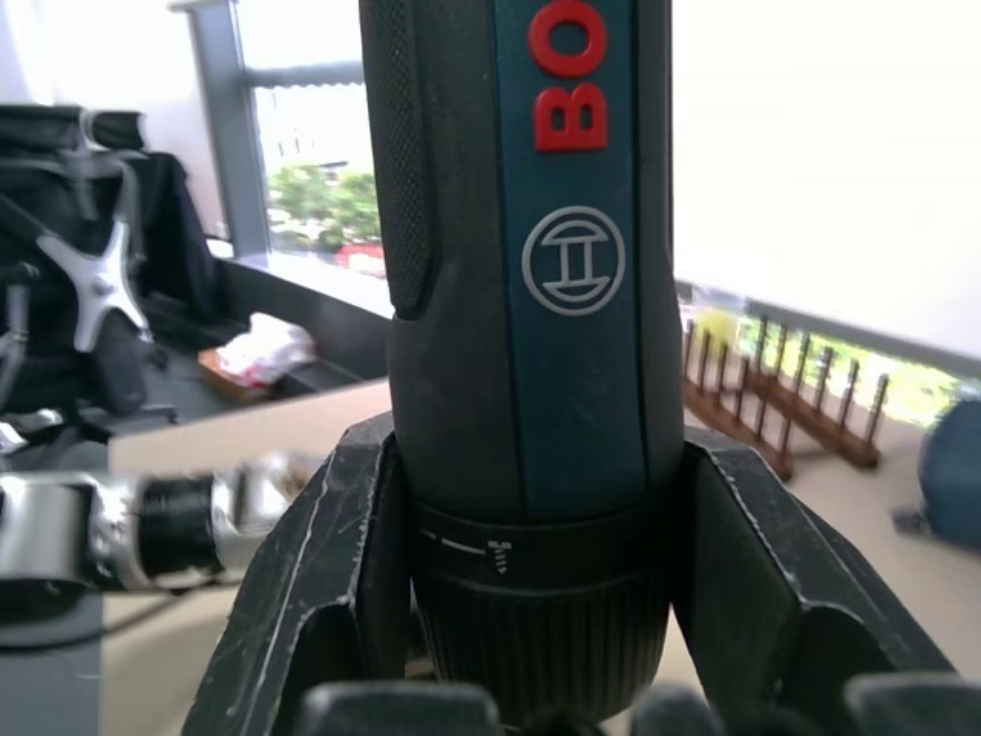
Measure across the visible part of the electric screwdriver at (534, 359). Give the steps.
True span ≈ 3.5 cm
Endpoints: (389, 365), (677, 355)
Span in the image = √((677 - 389)² + (365 - 355)²) = 288 px
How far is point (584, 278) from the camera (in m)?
0.065
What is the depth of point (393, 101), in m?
0.064
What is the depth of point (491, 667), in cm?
7.9
